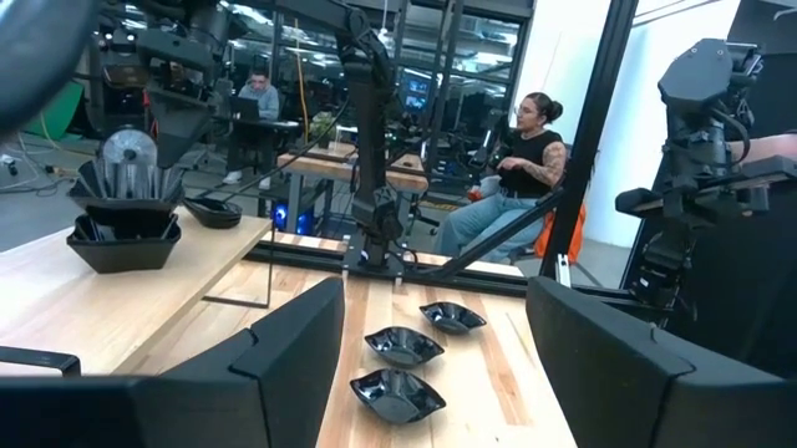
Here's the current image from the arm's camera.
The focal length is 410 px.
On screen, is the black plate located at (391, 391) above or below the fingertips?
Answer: below
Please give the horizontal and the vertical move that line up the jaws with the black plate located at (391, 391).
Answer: 2.2cm to the left, 28.2cm down
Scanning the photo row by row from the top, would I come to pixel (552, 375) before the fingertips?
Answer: no
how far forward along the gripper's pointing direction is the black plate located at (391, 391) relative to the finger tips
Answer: 27.9cm
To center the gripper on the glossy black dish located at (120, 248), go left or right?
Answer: left
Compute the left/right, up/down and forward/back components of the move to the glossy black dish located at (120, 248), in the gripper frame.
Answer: 27.1cm to the left, 8.8cm down, 24.5cm forward
